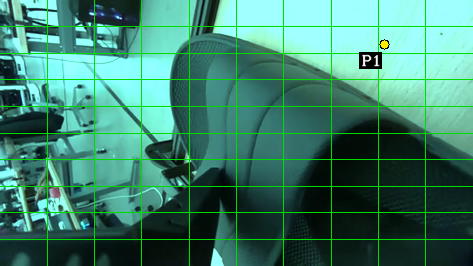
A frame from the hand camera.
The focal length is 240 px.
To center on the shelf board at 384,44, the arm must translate right.
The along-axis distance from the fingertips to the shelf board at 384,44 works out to 138 millimeters.
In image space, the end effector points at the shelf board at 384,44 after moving up.
